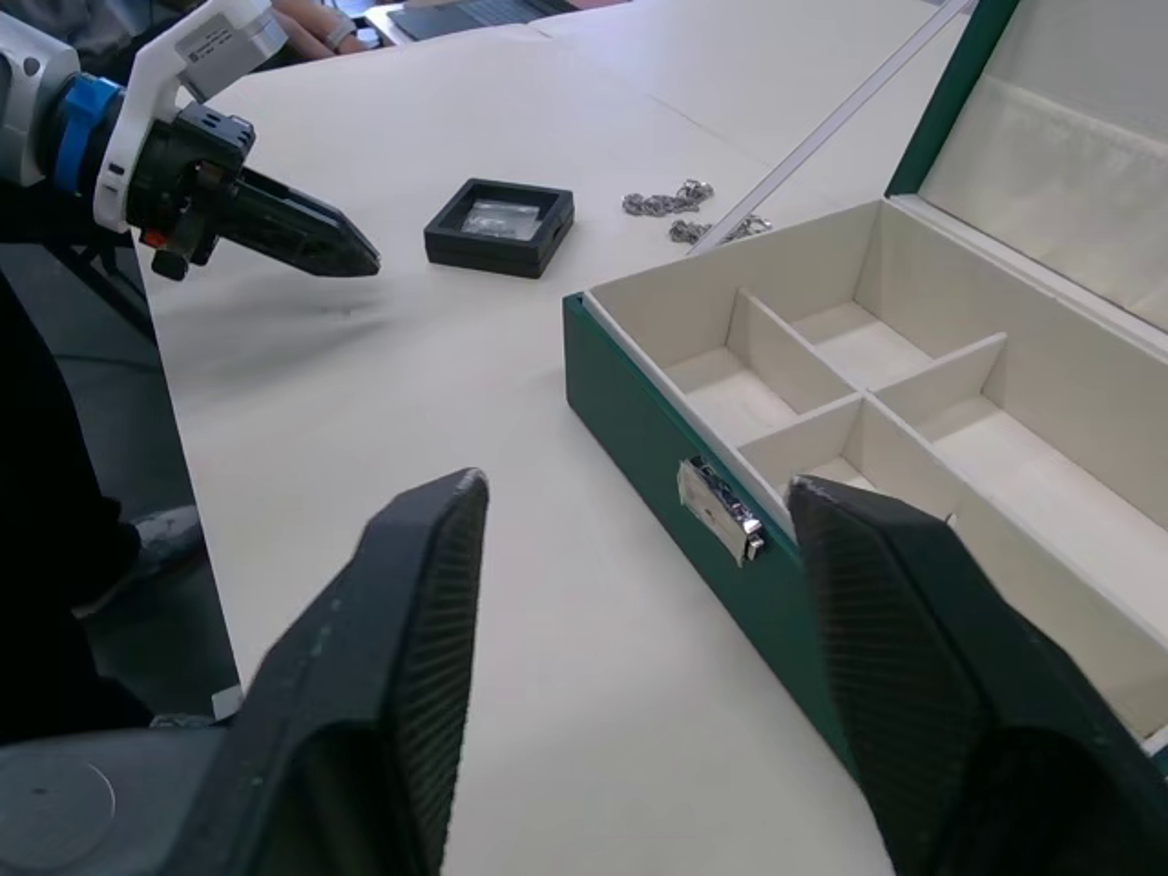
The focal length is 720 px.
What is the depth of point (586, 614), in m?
0.25
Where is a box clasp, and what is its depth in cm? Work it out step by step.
Location: (703, 491)
Opposite edges: (679, 466), (758, 552)
Size in the image = sqrt((758 - 679)^2 + (552 - 466)^2) = 117 px
True size ≈ 3.8 cm
Distance from the camera = focal length * true size / size in the image = 720 * 3.8 / 117 = 23.4 cm
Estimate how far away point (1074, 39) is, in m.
0.28
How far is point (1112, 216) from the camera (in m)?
0.28
